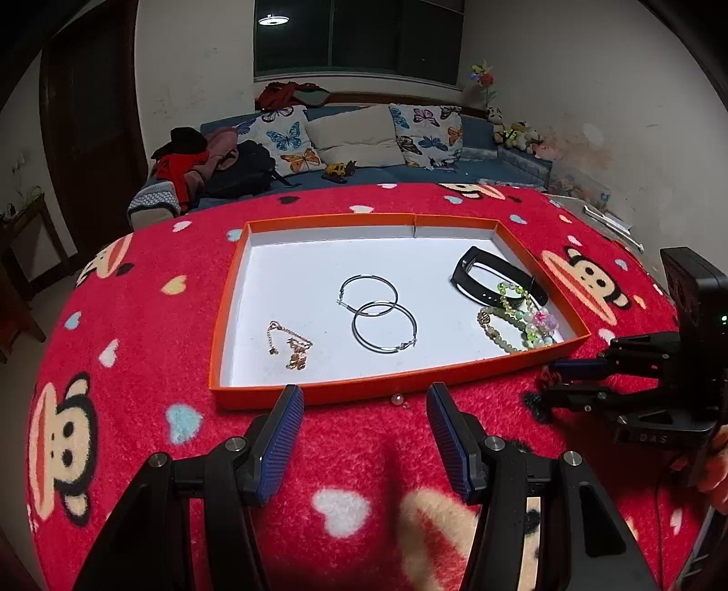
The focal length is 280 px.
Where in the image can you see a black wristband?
(496,277)

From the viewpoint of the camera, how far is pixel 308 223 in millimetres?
278

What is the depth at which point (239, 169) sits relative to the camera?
1114 mm

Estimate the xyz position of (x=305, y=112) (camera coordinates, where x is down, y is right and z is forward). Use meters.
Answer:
(-1.215, -0.348, 1.325)

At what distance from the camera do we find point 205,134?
1182 mm

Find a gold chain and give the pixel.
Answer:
[295,344]

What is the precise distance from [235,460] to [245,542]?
1.16 inches

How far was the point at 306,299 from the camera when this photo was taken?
23.3 cm

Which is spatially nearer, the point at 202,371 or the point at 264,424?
the point at 264,424

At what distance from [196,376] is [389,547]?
0.565 feet

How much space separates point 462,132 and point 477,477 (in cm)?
228.7

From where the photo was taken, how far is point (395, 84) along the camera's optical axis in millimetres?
1844

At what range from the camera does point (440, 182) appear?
138.0 centimetres

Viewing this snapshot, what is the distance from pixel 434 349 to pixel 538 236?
1.001ft

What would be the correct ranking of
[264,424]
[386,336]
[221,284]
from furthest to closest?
[221,284], [386,336], [264,424]

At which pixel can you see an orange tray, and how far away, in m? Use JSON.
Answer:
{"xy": [425, 318], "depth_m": 0.228}

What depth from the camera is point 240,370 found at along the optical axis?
7.17 inches

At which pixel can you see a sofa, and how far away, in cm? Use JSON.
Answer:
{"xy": [364, 173], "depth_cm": 139.5}

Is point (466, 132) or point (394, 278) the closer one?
point (394, 278)

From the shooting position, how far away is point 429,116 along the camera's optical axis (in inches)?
59.78

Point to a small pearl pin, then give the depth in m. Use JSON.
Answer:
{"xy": [397, 400], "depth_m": 0.174}

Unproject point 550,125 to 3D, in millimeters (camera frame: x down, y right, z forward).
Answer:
(-1465, 1431, 1412)
